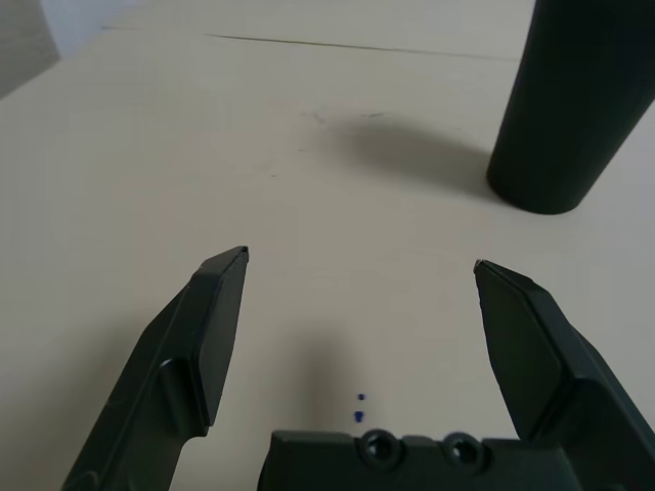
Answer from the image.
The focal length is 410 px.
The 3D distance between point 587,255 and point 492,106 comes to 17.7 cm.
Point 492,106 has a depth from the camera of 34.3 cm.
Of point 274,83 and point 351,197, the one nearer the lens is point 351,197.
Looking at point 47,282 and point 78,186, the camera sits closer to point 47,282.
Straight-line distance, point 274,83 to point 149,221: 18.9 cm.
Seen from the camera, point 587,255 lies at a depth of 21.6 cm.
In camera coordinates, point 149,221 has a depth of 23.3 cm.
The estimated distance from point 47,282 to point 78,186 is 8.0 cm.
